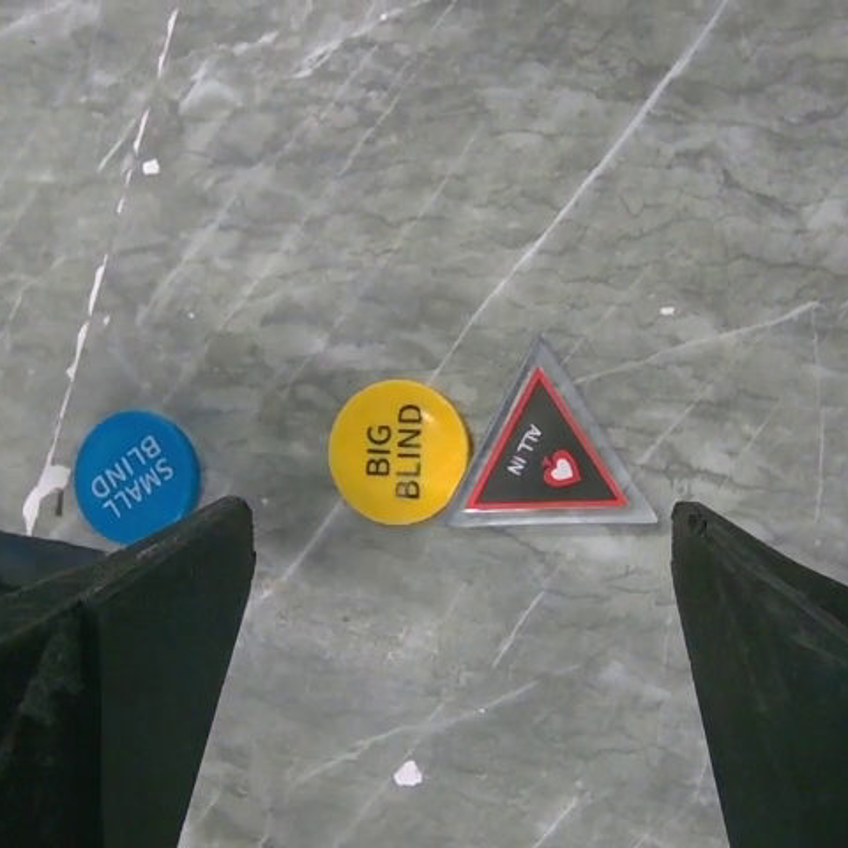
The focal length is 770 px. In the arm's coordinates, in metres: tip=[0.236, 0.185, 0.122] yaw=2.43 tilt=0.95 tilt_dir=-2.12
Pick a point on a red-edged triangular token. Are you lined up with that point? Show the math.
Red-edged triangular token: at (548, 476)
Going straight down, the gripper lands at: (541, 496)
Gap right in the picture ≈ 0.003 m
Gap up in the picture ≈ 0.006 m
Picture right, in the arm's axes = (cos(yaw), sin(yaw)) = (cos(2.43), sin(2.43)) = (-0.757, 0.653)
Picture up, in the arm's axes = (-sin(yaw), cos(yaw)) = (-0.653, -0.757)
Move = gap right × picture right + gap up × picture up = 0.003 × (-0.757, 0.653) + 0.006 × (-0.653, -0.757) = (-0.006, -0.003) m
Target = tip + move = (0.236, 0.185) + (-0.006, -0.003) = (0.230, 0.182) m
Length of the move = √((-0.006)² + (-0.003)²) = 0.007 m
Lined up (within 0.02 m)? 0.007 < 0.02, so yes
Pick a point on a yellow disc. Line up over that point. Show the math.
Yellow disc: at (398, 440)
Going straight down, the gripper lands at: (541, 496)
Gap right in the picture ≈ -0.050 m
Gap up in the picture ≈ 0.018 m
Picture right, in the arm's axes = (cos(yaw), sin(yaw)) = (cos(2.43), sin(2.43)) = (-0.757, 0.653)
Picture up, in the arm's axes = (-sin(yaw), cos(yaw)) = (-0.653, -0.757)
Move = gap right × picture right + gap up × picture up = -0.050 × (-0.757, 0.653) + 0.018 × (-0.653, -0.757) = (0.026, -0.046) m
Target = tip + move = (0.236, 0.185) + (0.026, -0.046) = (0.262, 0.139) m
Length of the move = √(0.026² + (-0.046)²) = 0.053 m
Lined up to begin with (within 0.02 m)? 0.053 ≥ 0.02, so no
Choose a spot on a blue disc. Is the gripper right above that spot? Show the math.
Blue disc: at (138, 477)
Going straight down, the gripper lands at: (541, 496)
Gap right in the picture ≈ -0.151 m
Gap up in the picture ≈ 0.005 m
Picture right, in the arm's axes = (cos(yaw), sin(yaw)) = (cos(2.43), sin(2.43)) = (-0.757, 0.653)
Picture up, in the arm's axes = (-sin(yaw), cos(yaw)) = (-0.653, -0.757)
Move = gap right × picture right + gap up × picture up = -0.151 × (-0.757, 0.653) + 0.005 × (-0.653, -0.757) = (0.111, -0.102) m
Target = tip + move = (0.236, 0.185) + (0.111, -0.102) = (0.347, 0.083) m
Length of the move = √(0.111² + (-0.102)²) = 0.151 m
Lined up (within 0.02 m)? 0.151 ≥ 0.02, so no
